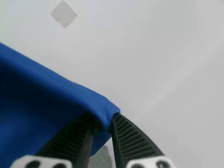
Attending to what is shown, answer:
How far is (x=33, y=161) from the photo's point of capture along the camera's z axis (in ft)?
0.229

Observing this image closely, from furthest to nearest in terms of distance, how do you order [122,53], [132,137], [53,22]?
[122,53] → [53,22] → [132,137]

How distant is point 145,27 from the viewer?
52.9cm

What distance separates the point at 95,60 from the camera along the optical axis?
546mm

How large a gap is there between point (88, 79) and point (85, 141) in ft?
1.596

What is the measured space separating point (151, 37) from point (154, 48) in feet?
0.136

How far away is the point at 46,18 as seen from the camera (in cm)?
45.2

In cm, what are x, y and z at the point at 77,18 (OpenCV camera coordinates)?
(-11.4, -19.7, 47.5)

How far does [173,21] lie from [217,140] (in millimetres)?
438

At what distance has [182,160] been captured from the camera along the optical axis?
1.944 feet

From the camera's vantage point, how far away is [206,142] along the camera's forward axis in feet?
1.862

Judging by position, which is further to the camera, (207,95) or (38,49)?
(207,95)

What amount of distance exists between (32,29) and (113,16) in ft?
0.795

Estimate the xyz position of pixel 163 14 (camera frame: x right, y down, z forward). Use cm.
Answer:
(15.6, -22.9, 52.1)

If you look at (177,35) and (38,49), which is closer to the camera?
(38,49)

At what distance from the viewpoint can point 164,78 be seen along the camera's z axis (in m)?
0.631

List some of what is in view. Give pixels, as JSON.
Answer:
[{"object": "blue shirt", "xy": [38, 104]}]

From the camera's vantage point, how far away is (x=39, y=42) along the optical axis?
18.70 inches
